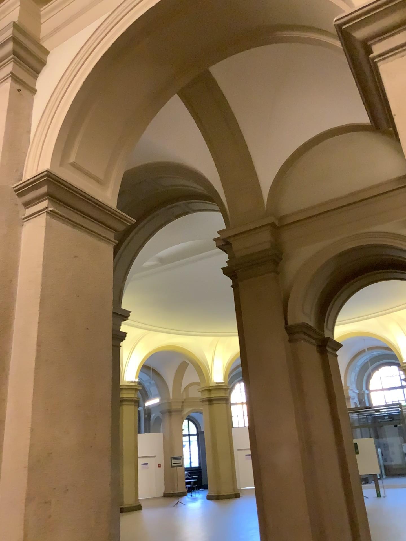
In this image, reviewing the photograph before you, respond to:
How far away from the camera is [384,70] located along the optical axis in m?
1.69

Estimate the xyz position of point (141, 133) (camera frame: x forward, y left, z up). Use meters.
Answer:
(3.10, 0.41, 0.90)

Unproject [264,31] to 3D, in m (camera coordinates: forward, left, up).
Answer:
(2.62, -0.36, 1.36)

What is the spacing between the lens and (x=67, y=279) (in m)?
2.49

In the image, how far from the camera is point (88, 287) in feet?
8.52

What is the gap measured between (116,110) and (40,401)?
1.81 m

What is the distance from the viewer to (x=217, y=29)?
267 centimetres

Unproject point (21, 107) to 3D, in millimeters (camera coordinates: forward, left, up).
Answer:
(2787, 1119, 972)

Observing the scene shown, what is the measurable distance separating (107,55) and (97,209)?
0.90m

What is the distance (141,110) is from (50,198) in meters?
0.94

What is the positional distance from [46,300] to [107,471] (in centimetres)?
94

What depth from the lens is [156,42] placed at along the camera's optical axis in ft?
8.82

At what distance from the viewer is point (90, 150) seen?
2.81m

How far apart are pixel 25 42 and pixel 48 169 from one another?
3.23ft

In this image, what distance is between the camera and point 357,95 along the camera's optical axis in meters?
2.15

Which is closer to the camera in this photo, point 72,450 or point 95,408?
point 72,450

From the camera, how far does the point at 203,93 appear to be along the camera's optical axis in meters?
2.96

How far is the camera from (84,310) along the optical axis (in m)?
2.52

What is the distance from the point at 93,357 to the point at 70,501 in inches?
27.6
